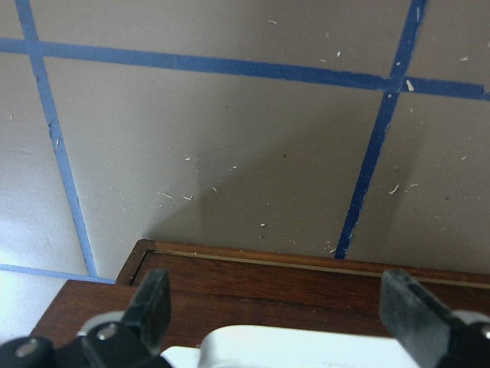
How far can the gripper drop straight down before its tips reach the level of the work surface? I'd estimate 12.2 centimetres.
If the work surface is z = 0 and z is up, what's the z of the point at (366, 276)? Its height is 1.8 centimetres.
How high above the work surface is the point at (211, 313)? Its height is 7.0 centimetres.
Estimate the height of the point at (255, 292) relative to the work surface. It's 4.6 centimetres up.
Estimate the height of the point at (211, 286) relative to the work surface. Its height is 4.6 centimetres.
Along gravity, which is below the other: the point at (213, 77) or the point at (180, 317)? It's the point at (213, 77).
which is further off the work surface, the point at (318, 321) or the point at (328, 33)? It's the point at (318, 321).
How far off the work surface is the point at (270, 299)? It's 5.1 centimetres up.
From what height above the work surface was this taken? It's 23.1 centimetres up.
